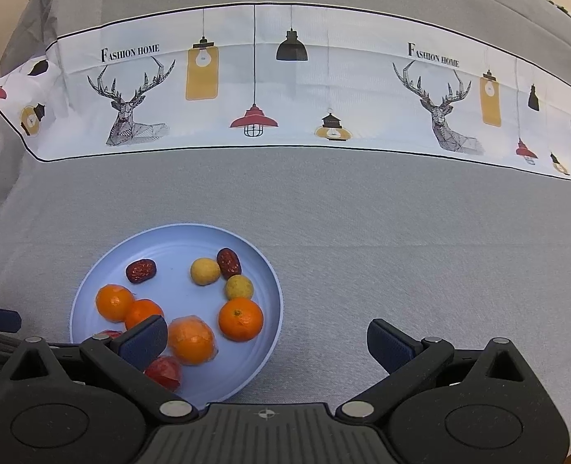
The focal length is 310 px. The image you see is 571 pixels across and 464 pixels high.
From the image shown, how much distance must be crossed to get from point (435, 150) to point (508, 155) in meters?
0.219

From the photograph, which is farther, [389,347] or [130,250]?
[130,250]

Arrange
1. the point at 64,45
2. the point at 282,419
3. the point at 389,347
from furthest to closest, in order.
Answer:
the point at 64,45 → the point at 389,347 → the point at 282,419

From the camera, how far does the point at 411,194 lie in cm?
41.2

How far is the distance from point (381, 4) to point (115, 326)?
2.243 ft

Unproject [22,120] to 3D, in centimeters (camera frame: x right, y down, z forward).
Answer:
(-48.4, -21.9, 39.0)

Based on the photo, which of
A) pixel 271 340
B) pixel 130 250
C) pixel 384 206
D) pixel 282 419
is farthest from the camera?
pixel 384 206

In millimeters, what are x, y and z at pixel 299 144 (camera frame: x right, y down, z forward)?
(23, -141, 488)

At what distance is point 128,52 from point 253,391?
0.631 metres

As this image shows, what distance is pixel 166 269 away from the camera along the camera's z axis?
0.301 metres

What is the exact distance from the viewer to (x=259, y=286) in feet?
0.943

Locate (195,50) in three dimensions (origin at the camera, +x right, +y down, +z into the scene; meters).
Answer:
(-0.167, -0.352, 0.502)

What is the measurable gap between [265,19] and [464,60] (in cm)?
42.8

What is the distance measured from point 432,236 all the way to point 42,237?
514 mm

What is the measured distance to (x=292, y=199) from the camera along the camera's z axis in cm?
39.4

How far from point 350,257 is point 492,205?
0.919 feet

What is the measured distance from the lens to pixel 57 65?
46.2 cm

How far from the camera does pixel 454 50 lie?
1.658 feet

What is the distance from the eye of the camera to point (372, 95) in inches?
21.01

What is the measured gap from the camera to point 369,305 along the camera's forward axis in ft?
0.941

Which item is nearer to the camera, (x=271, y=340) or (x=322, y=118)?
(x=271, y=340)

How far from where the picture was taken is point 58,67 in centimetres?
46.3

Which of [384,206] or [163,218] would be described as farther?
[384,206]
